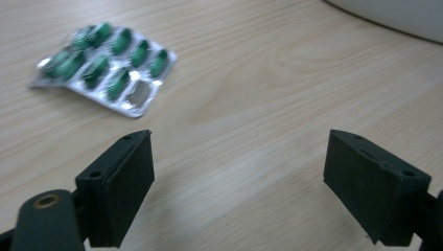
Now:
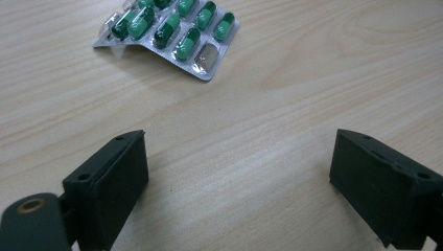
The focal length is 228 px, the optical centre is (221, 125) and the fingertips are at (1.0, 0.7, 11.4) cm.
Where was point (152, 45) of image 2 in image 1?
[80, 86]
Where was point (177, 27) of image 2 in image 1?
[105, 68]
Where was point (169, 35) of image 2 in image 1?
[98, 75]
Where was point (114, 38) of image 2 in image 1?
[46, 78]
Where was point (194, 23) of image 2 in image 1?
[128, 60]
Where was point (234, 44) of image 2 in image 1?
[170, 78]
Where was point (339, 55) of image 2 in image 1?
[268, 86]
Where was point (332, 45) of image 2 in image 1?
[263, 76]
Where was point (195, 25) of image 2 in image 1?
[129, 63]
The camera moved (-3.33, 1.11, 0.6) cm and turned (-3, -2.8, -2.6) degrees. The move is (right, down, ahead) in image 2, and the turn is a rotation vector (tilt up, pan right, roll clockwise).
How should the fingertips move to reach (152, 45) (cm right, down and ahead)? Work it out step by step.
In image 1: (80, 86)
Lens distortion: small
Corrected for the turn = (80, 86) rotated by (3, 2.8, 2.6) degrees = (96, 69)
Parallax in x = 96 - 152 = -56 px
Pixels from centre = 96 - 221 = -125 px
Depth = (focal length * move right - pixels from centre * move ahead) / parallax = (228 * (-3.33) - (-125) * 0.6) / (-56) = (-759.24 - (-75)) / (-56) = -684.24 / (-56) = 12.2 cm
Right of the camera = (x - centre x) * depth / focal length = (152 - 221) * 12.2 / 228 = -3.7 cm
Down from the camera = (y - centre y) * depth / focal length = (45 - 125) * 12.2 / 228 = -4.3 cm
From the fingertips = (right, down, depth) - fingertips = (-3.7, -4.3, 12.2) - (1.0, 0.7, 11.4) = (-4.7, -5.0, 0.8) cm
Would closing now pinch that exact spot? no
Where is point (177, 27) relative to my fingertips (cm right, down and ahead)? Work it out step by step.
In image 1: (105, 68)
Lens distortion: small
Corrected for the turn = (105, 68) rotated by (3, 2.8, 2.6) degrees = (120, 52)
Parallax in x = 120 - 177 = -57 px
Pixels from centre = 120 - 221 = -101 px
Depth = (focal length * move right - pixels from centre * move ahead) / parallax = (228 * (-3.33) - (-101) * 0.6) / (-57) = (-759.24 - (-60.6)) / (-57) = -698.64 / (-57) = 12.3 cm
Right of the camera = (x - centre x) * depth / focal length = (177 - 221) * 12.3 / 228 = -2.4 cm
Down from the camera = (y - centre y) * depth / focal length = (27 - 125) * 12.3 / 228 = -5.3 cm
From the fingertips = (right, down, depth) - fingertips = (-2.4, -5.3, 12.3) - (1.0, 0.7, 11.4) = (-3.4, -6.0, 0.9) cm
Would closing now pinch that exact spot? no
